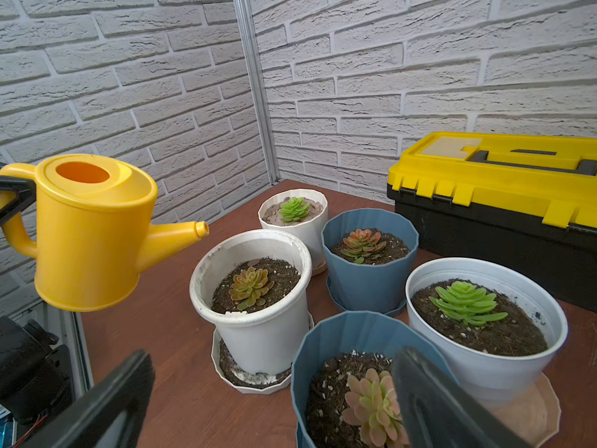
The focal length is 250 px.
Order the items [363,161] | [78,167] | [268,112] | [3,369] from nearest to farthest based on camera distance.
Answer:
[78,167] → [3,369] → [363,161] → [268,112]

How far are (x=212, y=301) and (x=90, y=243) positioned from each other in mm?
193

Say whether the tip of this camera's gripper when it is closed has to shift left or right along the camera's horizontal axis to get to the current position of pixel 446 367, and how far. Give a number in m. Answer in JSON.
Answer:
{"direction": "right", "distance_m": 0.131}

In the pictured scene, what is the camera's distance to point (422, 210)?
1.596ft

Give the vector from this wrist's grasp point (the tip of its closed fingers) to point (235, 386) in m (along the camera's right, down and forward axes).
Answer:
(-0.079, 0.159, 0.245)

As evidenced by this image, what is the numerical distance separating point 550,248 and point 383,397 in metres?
0.322

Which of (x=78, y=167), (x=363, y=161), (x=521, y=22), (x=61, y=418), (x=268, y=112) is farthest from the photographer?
(x=268, y=112)

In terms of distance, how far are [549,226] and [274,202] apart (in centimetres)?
42.9

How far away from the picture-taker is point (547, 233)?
0.367 m

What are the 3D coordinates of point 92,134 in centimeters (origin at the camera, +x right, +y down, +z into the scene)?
(-50.8, -20.6, 56.9)

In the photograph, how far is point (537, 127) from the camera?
0.473 metres

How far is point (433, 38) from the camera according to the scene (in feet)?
1.658

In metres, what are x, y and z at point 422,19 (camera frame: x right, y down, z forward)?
(0.235, -0.367, 0.503)

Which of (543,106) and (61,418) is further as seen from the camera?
(543,106)

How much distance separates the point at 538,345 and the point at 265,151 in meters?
0.876

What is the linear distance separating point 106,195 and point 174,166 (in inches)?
23.66

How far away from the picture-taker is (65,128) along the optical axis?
0.529 meters

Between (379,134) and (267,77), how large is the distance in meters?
0.433

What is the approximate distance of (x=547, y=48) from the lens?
42.6cm

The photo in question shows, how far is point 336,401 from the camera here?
0.256 m

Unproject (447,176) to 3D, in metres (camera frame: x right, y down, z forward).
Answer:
(0.236, -0.072, 0.427)

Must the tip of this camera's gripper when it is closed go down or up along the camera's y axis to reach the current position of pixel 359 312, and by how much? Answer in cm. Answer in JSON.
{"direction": "down", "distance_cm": 3.9}

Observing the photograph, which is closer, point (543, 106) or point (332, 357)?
point (332, 357)

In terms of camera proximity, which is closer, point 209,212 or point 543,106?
point 543,106

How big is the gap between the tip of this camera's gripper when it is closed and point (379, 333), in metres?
0.219

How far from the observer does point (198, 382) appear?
0.369 meters

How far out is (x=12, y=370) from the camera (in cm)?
29.3
